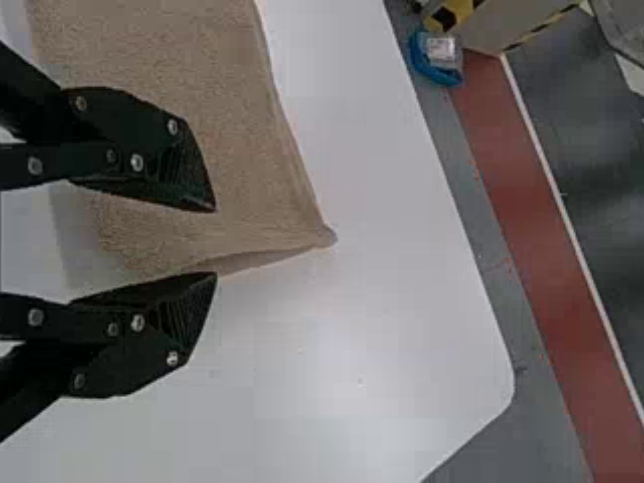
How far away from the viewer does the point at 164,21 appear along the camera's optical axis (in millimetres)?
334

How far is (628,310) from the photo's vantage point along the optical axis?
115.29 inches

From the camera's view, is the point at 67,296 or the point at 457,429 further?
the point at 457,429

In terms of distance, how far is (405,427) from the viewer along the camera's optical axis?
1.157 feet

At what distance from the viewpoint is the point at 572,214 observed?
280.8cm

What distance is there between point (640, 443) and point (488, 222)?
172.0 centimetres

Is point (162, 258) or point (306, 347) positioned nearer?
point (162, 258)

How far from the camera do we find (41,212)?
0.838ft

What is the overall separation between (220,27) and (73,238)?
0.674ft

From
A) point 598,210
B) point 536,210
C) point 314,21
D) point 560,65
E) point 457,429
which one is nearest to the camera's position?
point 457,429

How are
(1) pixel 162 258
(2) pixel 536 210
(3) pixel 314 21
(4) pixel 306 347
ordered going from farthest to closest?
1. (2) pixel 536 210
2. (3) pixel 314 21
3. (4) pixel 306 347
4. (1) pixel 162 258

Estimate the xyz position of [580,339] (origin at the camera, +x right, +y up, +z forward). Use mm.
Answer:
(1458, -552, 2322)

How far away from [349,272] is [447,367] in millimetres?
137

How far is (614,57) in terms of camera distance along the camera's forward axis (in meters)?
5.310

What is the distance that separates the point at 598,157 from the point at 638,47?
4.190 m

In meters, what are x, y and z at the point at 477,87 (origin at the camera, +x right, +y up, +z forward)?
(0.920, 0.908, 2.485)

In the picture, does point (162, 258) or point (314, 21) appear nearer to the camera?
point (162, 258)

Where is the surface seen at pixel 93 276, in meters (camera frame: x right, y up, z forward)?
(-0.128, -0.020, 0.260)

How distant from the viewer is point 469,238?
1.934 meters

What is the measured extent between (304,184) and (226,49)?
124 mm

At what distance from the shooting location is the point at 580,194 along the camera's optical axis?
3.015m

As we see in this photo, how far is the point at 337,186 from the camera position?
1.294ft

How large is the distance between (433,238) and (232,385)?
0.260m
